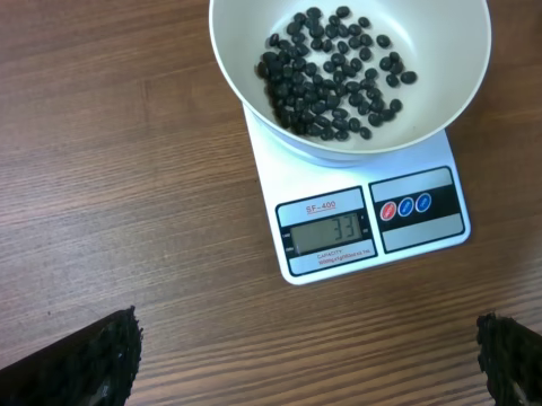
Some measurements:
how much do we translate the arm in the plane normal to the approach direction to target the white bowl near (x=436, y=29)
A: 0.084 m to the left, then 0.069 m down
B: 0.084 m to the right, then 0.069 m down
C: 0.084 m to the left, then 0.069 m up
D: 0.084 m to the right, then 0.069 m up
D
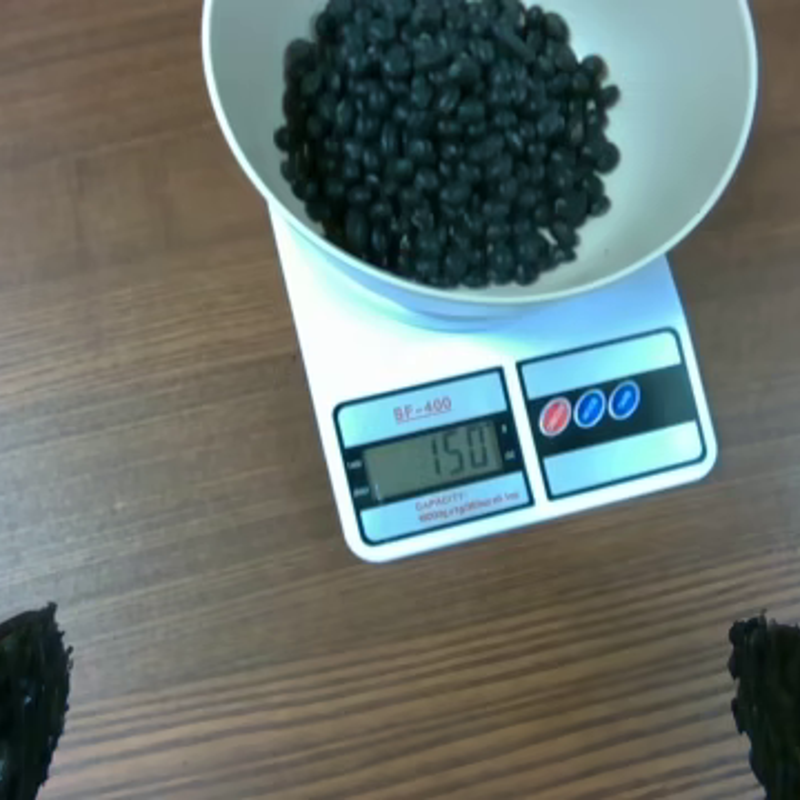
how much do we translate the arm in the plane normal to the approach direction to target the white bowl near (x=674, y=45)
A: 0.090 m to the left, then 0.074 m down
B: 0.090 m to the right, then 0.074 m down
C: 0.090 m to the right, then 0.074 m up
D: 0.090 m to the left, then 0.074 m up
C
